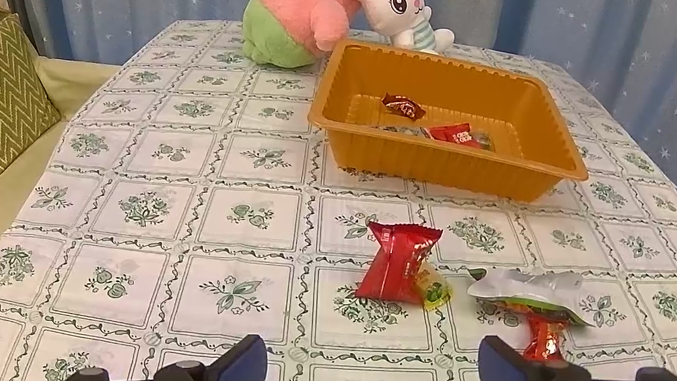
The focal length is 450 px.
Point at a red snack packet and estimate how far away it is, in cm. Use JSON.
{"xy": [403, 246], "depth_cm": 30.0}
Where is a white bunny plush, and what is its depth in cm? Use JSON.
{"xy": [397, 12], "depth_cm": 56.5}
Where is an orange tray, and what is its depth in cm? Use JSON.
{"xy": [546, 149], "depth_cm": 46.3}
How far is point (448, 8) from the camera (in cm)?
78.8
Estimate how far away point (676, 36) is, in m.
0.74
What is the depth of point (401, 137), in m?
0.38
